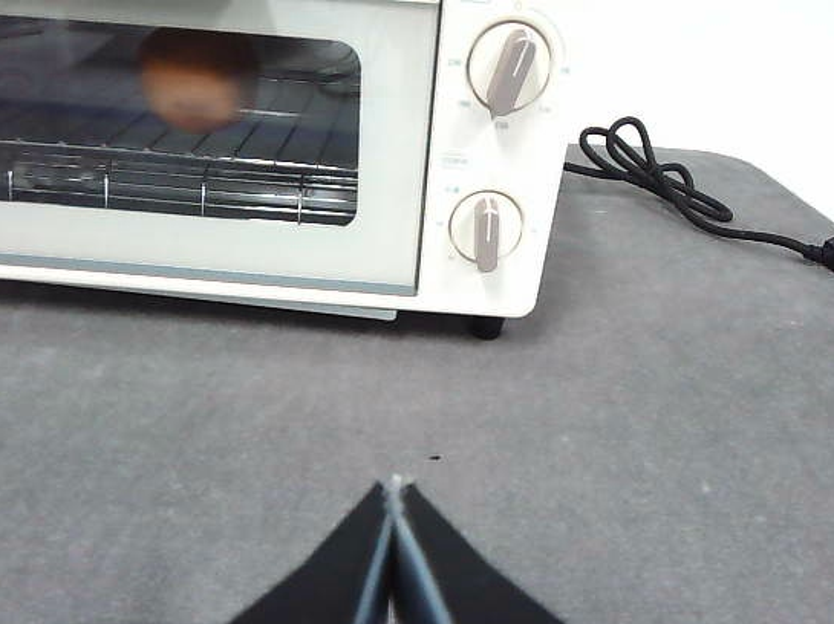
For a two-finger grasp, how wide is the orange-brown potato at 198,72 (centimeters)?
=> Looks like 5.3 centimeters.
